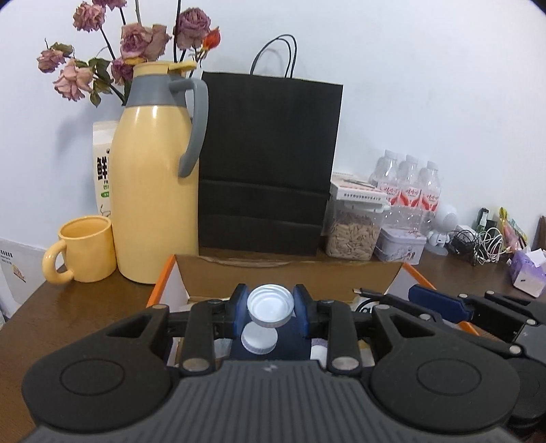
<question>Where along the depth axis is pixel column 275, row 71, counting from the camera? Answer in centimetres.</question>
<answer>Somewhere near 46.7 cm.</answer>
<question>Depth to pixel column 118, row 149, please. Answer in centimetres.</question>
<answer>Depth: 27.9 cm.</answer>
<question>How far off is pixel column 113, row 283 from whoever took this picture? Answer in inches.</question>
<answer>It's 12.8 in away.</answer>
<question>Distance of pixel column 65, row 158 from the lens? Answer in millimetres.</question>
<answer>That's 501 mm.</answer>
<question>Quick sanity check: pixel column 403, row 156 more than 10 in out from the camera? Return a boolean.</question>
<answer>true</answer>
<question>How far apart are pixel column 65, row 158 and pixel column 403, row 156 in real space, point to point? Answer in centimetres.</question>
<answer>My estimate is 87.7 cm.</answer>
